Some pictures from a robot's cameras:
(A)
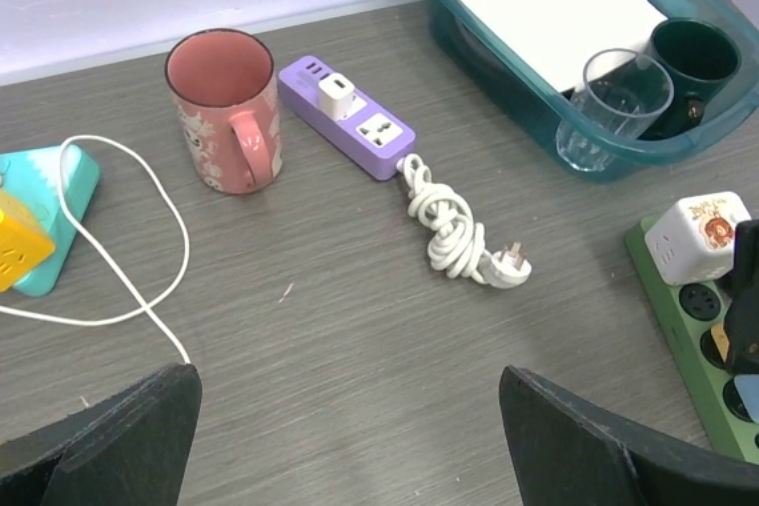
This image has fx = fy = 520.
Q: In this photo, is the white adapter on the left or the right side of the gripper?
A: right
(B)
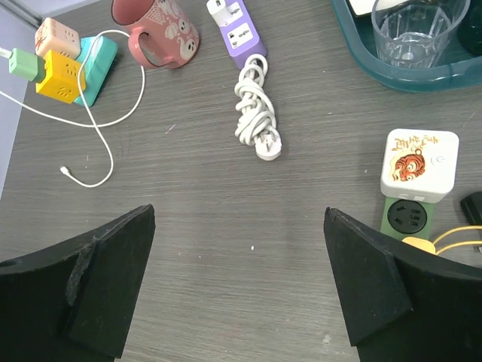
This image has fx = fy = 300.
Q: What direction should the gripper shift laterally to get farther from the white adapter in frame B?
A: left
